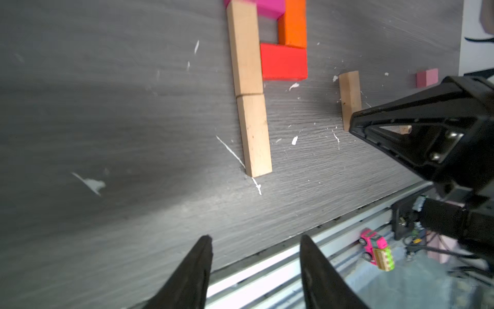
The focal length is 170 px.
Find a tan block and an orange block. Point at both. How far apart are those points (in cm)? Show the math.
Tan block: at (251, 104), depth ≈ 16.6 cm
Orange block: at (292, 23), depth ≈ 18.0 cm
Offset across the image ≈ 9.4 cm
Depth offset = 18.0 - 16.6 = 1.4 cm
Straight-line distance = sqrt(offset across the image^2 + depth offset^2) = sqrt(9.4^2 + 1.4^2) = 9.5 cm
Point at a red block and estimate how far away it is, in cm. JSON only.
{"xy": [283, 60], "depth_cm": 17.9}
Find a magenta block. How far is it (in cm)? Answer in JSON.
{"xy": [428, 77], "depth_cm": 34.8}
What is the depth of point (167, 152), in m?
0.15
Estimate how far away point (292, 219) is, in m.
0.22
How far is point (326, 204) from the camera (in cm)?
24.6
